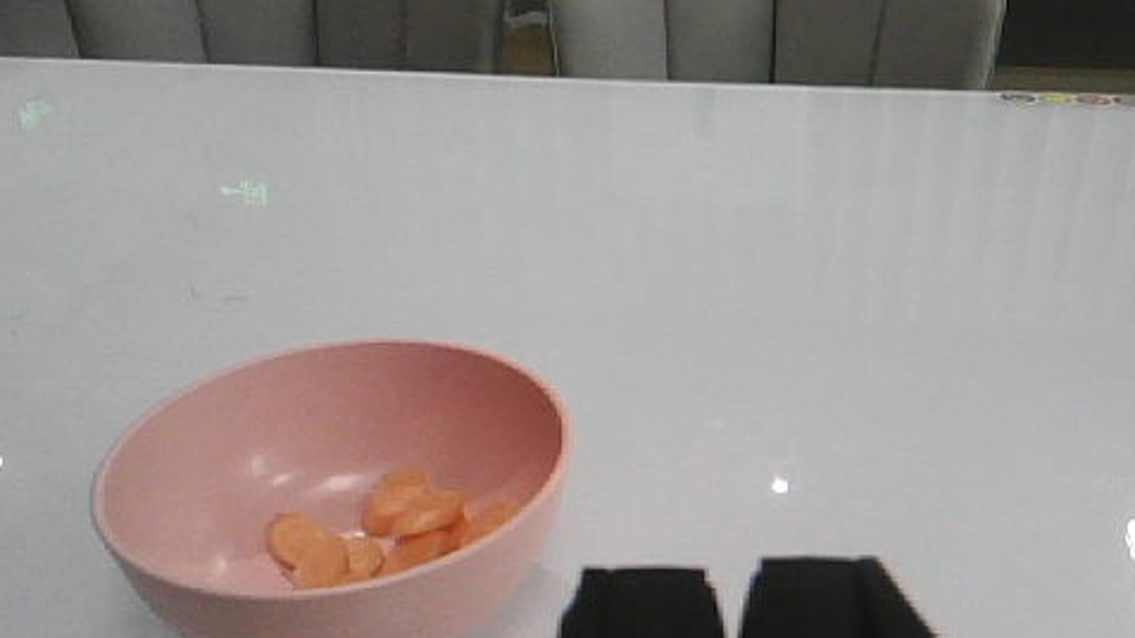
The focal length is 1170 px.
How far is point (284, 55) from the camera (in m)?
1.365
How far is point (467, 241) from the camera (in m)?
0.629
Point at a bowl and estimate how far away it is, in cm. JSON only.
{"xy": [301, 429], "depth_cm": 40.5}
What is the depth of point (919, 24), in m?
1.231
